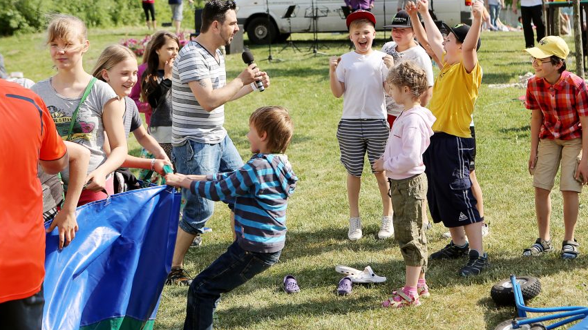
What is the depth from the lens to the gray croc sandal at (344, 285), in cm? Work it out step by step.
Opposite edges: (344, 276), (344, 295)
Actual size across the view ≈ 12.7 cm
Apparent size = 295 - 276 = 19 px
Focal length ≈ 650 px
Distance = focal length × actual size / apparent size = 650 × 12.7 / 19 = 434.5 cm
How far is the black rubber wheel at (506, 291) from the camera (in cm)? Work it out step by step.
Opposite edges: (490, 295), (540, 284)
Actual size across the view ≈ 31.5 cm
Apparent size = √((540 - 490)² + (295 - 284)²) = 51 px
Distance = focal length × actual size / apparent size = 650 × 31.5 / 51 = 401.5 cm
